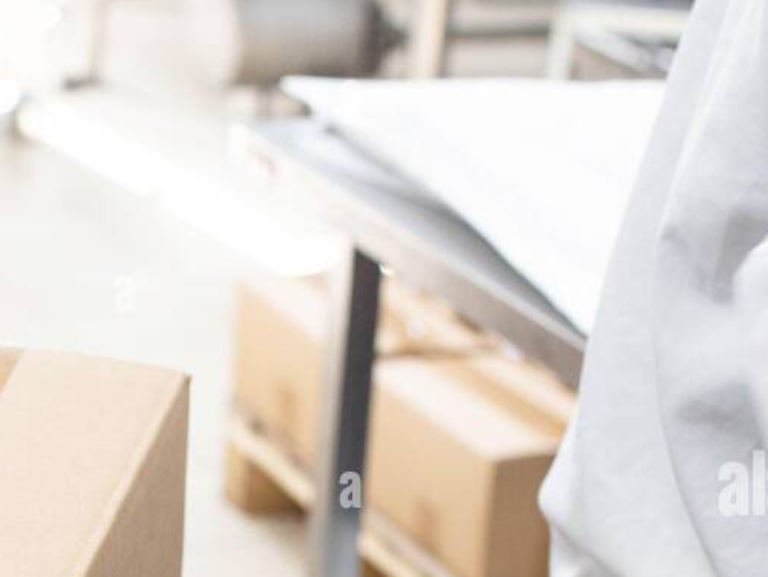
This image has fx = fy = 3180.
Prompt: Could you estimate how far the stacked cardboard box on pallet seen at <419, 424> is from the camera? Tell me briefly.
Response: Approximately 3.38 m.

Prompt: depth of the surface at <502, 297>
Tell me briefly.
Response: Close to 2.09 m.

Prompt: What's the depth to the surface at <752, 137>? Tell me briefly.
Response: 1.52 m from the camera.

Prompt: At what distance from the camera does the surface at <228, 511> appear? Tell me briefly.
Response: It's 4.00 m away.

